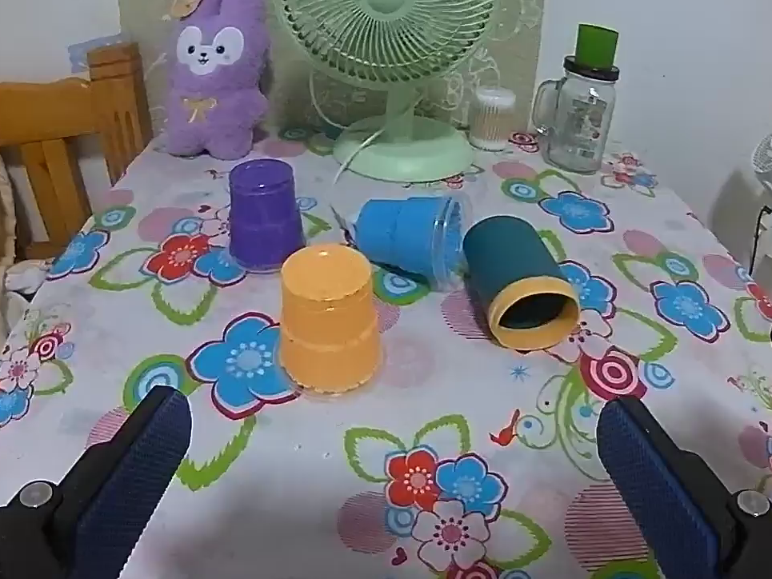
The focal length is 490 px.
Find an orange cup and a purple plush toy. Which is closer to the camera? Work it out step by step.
Orange cup: pixel (329, 332), depth ≈ 27.7 cm
Purple plush toy: pixel (218, 46), depth ≈ 53.8 cm
Depths: 27.7 < 53.8
Closer: orange cup
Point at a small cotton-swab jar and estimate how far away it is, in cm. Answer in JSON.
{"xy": [494, 104], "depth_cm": 61.2}
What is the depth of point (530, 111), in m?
0.70
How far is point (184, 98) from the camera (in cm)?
55.2
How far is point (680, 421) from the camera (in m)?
0.29
